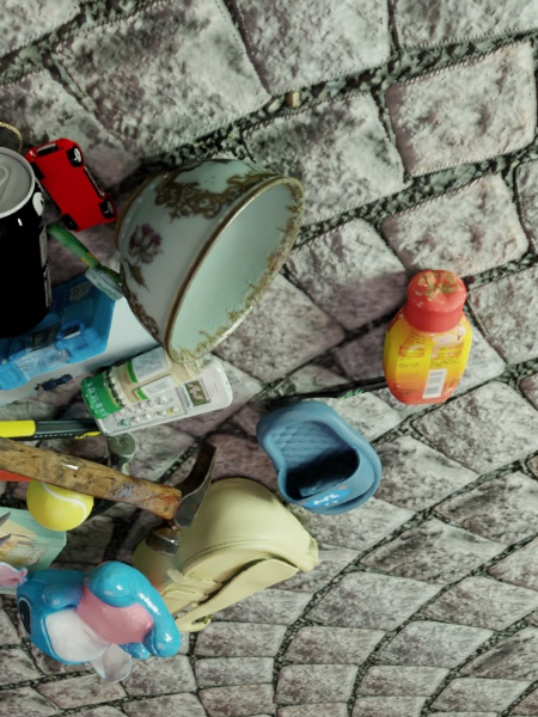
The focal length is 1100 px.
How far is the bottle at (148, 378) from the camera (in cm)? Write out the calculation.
Opposite edges: (89, 412), (200, 366)
True span across the view ≈ 10.9 cm
Span in the image = sqrt((200 - 89)^2 + (412 - 366)^2) = 120 px
Depth = focal length * true span / span in the image = 1100 * 10.9 / 120 = 99.9 cm
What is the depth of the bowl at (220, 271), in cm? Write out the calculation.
Opposite edges: (200, 162), (200, 363)
True span across the view ≈ 15.0 cm
Span in the image = 363 - 162 = 201 px
Depth = focal length * true span / span in the image = 1100 * 15.0 / 201 = 82.1 cm
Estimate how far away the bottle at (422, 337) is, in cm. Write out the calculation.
Opposite edges: (445, 270), (413, 405)
True span across the view ≈ 12.1 cm
Span in the image = sqrt((445 - 413)^2 + (405 - 270)^2) = 139 px
Depth = focal length * true span / span in the image = 1100 * 12.1 / 139 = 95.8 cm
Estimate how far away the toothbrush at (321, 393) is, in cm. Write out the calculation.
Opposite edges: (264, 406), (385, 382)
True span across the view ≈ 11.7 cm
Span in the image = sqrt((385 - 264)^2 + (406 - 382)^2) = 123 px
Depth = focal length * true span / span in the image = 1100 * 11.7 / 123 = 104.6 cm
